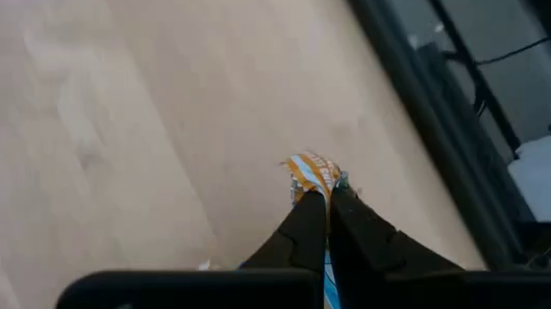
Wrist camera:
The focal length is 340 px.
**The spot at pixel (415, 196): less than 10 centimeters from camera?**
No.

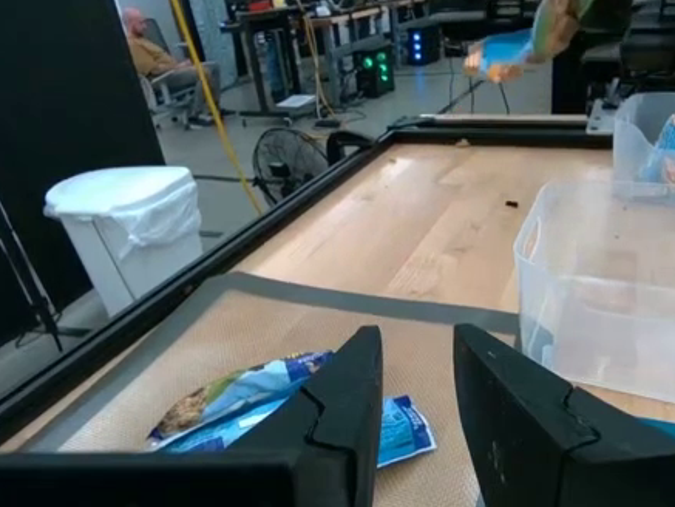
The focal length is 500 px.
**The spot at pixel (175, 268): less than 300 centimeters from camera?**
Yes.

